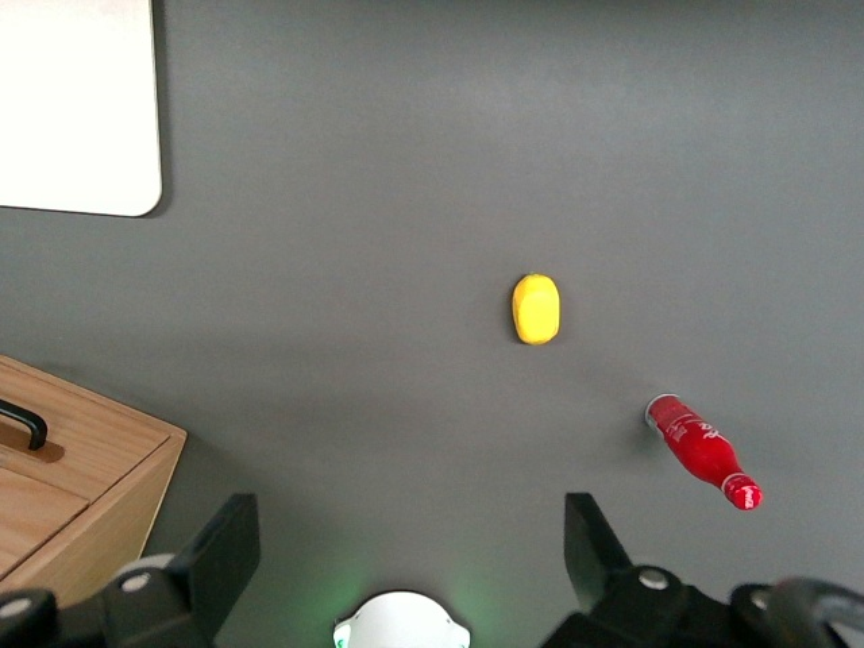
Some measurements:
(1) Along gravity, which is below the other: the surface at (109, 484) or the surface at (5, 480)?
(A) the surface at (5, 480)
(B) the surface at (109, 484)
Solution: (B)
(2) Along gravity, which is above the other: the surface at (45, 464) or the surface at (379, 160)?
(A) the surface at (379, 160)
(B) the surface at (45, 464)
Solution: (B)
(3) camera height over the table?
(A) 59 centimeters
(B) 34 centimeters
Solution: (A)
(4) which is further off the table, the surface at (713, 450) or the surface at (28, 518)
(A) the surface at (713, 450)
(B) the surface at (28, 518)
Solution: (B)
